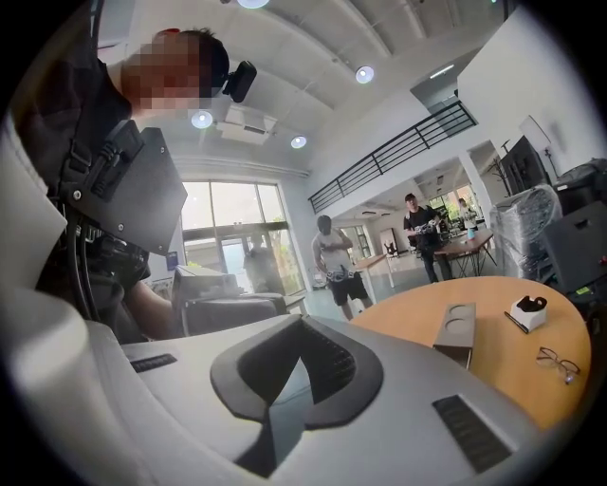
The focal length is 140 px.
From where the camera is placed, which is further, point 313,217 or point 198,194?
point 313,217

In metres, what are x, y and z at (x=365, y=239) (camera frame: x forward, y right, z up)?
(9.825, 4.456, 0.123)

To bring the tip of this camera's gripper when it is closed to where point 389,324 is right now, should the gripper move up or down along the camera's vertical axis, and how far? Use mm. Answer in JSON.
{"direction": "down", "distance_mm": 430}

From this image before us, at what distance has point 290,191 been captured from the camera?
23.149 feet

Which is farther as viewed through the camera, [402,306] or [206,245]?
[206,245]

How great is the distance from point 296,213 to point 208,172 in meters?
4.258

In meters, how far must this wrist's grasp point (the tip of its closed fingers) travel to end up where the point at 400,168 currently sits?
5.828

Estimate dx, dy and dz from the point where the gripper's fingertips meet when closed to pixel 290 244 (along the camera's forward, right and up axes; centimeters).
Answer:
(659.7, -59.0, -8.9)

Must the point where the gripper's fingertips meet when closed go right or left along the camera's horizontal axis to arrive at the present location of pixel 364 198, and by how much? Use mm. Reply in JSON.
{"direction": "right", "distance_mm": 2420}

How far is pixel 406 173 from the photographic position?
13.113 ft

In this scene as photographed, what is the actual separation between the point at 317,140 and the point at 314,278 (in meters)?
6.781

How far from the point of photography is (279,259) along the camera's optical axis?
619.4 centimetres

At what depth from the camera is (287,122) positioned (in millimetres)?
5263

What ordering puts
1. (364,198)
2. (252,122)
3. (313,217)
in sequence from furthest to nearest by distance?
(313,217)
(364,198)
(252,122)

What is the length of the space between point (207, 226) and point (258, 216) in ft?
7.043

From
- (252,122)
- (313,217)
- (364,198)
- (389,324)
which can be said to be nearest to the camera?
(389,324)

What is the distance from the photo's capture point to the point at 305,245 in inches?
266.73

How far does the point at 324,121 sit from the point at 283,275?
7473mm

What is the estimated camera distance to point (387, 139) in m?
4.195

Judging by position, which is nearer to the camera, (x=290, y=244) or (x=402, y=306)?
(x=402, y=306)

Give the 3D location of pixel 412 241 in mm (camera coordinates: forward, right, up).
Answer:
(8055, 7059, -12)

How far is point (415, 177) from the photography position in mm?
3994

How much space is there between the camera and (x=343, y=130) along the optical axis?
5.319m

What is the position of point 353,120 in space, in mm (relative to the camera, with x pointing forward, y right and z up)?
(4870, 2123, 5167)

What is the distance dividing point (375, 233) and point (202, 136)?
11259 millimetres

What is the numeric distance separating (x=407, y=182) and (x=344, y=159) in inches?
109.08

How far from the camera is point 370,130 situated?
4541 mm
